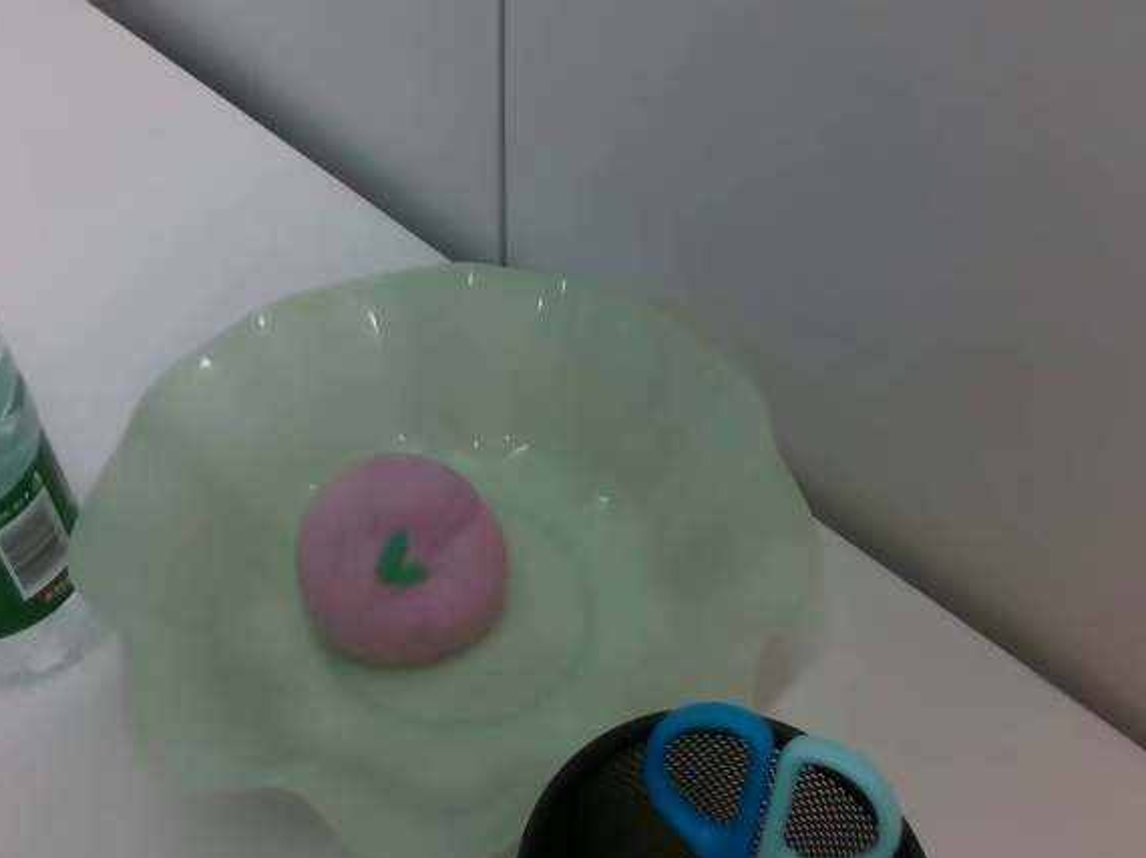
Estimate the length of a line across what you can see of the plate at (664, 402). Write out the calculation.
Real size ≈ 21.3 cm
Opposite edges: (141, 729), (734, 366)
Size in the image = √((734 - 141)² + (729 - 366)²) = 695 px
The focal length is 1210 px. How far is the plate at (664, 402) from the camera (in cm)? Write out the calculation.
Depth = focal length × real size / size in the image = 1210 × 21.3 / 695 = 37.1 cm
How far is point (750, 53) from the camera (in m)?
0.351
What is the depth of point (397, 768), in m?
0.363
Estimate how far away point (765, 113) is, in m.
0.360
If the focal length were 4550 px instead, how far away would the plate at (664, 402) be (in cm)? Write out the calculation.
Depth = focal length × real size / size in the image = 4550 × 21.3 / 695 = 139.4 cm
